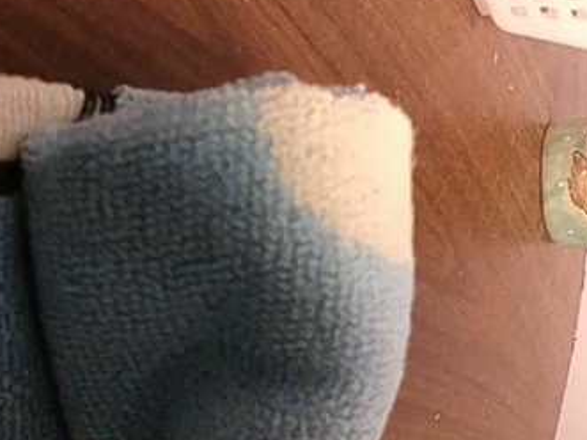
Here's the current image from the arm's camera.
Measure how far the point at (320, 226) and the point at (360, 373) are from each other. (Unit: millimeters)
17 mm
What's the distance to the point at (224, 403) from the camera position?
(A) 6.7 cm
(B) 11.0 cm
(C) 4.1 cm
(A)
